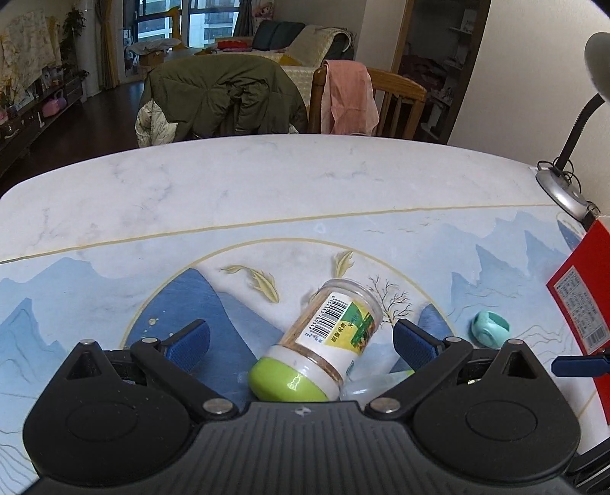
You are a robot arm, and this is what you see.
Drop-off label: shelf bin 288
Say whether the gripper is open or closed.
open
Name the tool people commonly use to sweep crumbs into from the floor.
a dustpan
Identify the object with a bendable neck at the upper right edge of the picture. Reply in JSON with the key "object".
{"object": "desk lamp"}
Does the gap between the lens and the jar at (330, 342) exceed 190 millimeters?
no
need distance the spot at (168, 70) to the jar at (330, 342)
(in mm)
989 millimeters
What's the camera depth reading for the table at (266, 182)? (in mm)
299 millimeters
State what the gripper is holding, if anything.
nothing
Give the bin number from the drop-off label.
288
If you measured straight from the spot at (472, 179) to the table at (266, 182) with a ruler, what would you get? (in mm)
326 millimeters
